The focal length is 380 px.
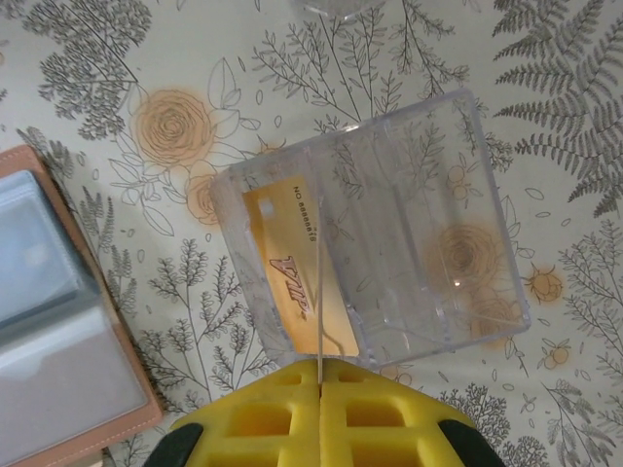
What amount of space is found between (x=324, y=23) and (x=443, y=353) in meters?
0.20

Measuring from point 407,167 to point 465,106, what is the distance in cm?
4.7

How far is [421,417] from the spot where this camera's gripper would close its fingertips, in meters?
0.04

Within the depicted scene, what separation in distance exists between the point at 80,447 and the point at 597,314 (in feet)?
1.00

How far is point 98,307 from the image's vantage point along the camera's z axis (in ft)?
0.64

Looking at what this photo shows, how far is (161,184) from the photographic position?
0.653ft

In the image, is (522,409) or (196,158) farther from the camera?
(522,409)

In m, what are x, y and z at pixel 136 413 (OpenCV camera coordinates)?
(-0.094, 0.096, 0.200)

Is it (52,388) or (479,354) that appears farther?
(479,354)

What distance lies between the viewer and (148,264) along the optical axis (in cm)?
20.2

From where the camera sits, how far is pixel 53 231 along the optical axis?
0.602 ft

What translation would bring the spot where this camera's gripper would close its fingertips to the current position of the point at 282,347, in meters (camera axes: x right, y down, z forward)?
(-0.019, 0.029, 0.120)

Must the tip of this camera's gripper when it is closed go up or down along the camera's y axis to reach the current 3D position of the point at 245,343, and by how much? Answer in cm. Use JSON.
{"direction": "down", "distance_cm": 2.6}

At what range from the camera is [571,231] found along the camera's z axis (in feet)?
0.73

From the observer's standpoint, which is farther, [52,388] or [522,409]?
[522,409]

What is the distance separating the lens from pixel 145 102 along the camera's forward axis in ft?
0.64

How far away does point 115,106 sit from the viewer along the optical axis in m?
0.19

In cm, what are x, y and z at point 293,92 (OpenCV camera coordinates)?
(-1.1, -7.4, 20.1)

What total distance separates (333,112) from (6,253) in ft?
0.58

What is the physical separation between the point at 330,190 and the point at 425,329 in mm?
97

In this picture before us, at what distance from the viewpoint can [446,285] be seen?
0.22 m

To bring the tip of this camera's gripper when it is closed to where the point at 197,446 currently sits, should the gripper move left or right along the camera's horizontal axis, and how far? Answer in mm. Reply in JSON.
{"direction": "left", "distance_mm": 19}

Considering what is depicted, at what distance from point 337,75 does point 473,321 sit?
0.16m

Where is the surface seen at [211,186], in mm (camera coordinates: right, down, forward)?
(-54, -25, 199)

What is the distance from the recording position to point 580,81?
8.43 inches
